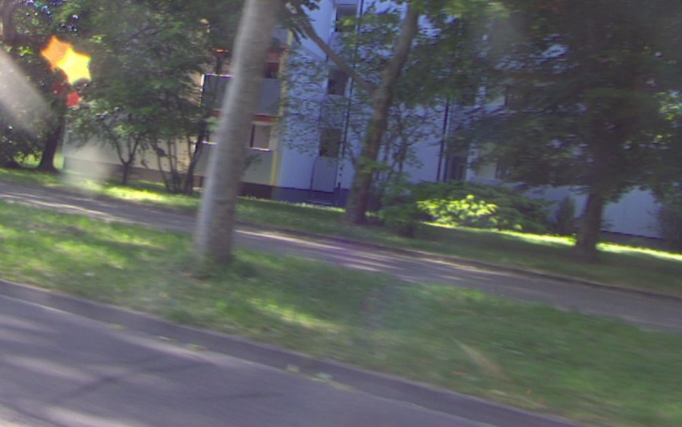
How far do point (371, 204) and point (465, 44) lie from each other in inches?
321

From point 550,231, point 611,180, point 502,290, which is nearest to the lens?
point 502,290

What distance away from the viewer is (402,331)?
837cm

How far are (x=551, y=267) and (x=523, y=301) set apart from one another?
3.88 m

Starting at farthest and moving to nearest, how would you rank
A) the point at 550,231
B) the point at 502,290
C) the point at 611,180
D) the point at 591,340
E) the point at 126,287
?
the point at 550,231 → the point at 611,180 → the point at 502,290 → the point at 591,340 → the point at 126,287

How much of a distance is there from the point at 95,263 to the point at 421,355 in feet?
13.4

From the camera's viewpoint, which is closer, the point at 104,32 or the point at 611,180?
the point at 611,180

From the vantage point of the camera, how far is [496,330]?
28.6 feet

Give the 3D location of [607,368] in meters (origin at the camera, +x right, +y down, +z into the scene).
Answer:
(2.36, 1.35, 7.96)

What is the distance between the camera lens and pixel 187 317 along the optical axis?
301 inches

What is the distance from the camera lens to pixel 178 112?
22971 mm

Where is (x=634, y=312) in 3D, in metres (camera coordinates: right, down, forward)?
(3.91, 1.30, 12.00)

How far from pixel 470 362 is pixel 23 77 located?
19226 millimetres

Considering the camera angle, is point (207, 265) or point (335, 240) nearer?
point (207, 265)

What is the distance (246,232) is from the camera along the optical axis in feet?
51.7

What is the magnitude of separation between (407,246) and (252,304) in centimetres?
797

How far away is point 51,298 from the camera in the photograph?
796 centimetres

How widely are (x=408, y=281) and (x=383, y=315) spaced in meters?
2.46

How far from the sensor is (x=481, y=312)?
971 cm

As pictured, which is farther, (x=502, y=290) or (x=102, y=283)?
(x=502, y=290)

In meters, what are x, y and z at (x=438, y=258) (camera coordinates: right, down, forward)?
(1.72, 0.79, 15.35)

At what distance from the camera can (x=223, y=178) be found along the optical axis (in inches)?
368

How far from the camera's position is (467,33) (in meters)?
13.5
